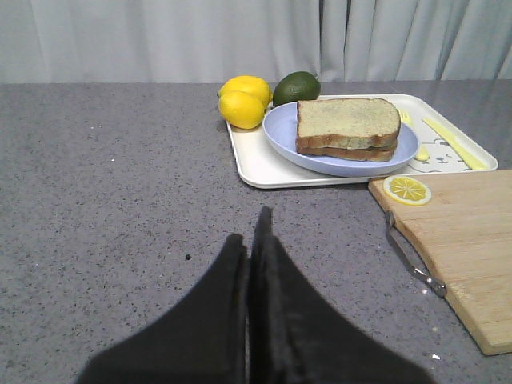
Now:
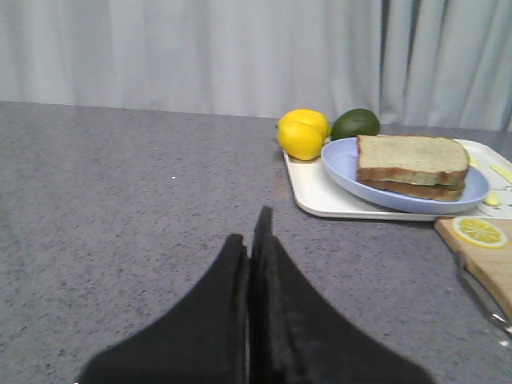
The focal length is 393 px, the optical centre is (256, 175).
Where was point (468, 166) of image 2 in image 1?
[399, 126]
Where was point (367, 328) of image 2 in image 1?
hidden
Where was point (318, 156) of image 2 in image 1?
[260, 124]
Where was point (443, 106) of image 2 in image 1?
[381, 60]
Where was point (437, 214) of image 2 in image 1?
[370, 176]
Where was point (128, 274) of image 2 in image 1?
[71, 272]
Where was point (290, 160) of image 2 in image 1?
[233, 130]
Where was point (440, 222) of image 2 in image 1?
[373, 183]
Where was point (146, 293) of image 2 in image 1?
[92, 290]
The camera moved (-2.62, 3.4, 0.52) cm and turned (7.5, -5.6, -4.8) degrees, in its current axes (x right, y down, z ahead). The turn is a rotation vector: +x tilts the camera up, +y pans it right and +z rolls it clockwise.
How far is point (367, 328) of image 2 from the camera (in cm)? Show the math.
In image 1: hidden, so can't triangulate
Estimated depth ≈ 33.9 cm
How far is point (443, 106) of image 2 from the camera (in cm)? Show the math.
In image 1: (381, 60)
Lens distortion: small
Corrected for the turn = (381, 60) rotated by (-7.5, 5.6, 4.8) degrees = (428, 123)
Shift in y = 123 − 106 = 17 px
Pixels from centre = 123 − 175 = -52 px
Depth = (focal length × move down − pixels from centre × move ahead) ÷ shift = (393 × 3.4 − (-52) × 0.52) ÷ 17 = (1336.2 − (-27.04)) ÷ 17 = 1363.24 ÷ 17 = 80.2 cm
